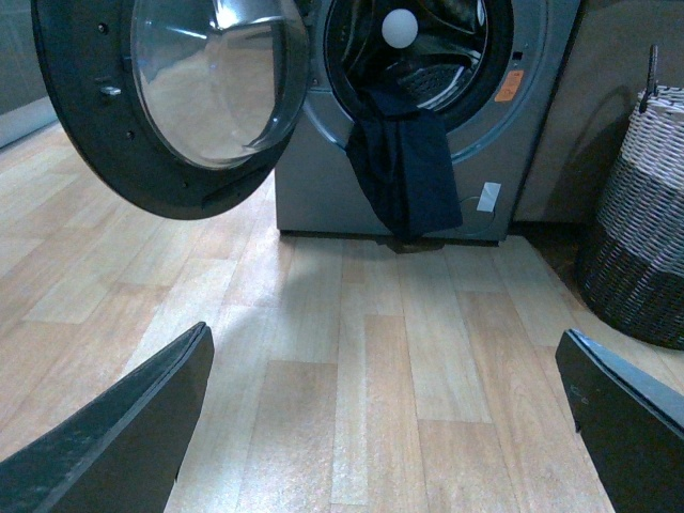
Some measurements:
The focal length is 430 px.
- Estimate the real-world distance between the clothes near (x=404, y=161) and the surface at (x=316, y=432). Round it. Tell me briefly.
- The distance is about 59 cm.
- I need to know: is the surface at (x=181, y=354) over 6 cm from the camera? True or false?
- True
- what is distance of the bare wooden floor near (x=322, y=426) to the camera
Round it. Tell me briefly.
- I'd say 69 cm.
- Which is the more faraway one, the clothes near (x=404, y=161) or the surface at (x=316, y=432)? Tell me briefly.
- The farther one is the clothes near (x=404, y=161).
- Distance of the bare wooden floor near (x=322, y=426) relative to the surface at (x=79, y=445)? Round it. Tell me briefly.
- I get 67 cm.
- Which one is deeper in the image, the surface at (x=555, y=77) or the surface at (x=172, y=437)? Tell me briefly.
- Looks like the surface at (x=555, y=77).
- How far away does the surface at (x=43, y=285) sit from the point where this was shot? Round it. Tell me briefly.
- 93 cm.
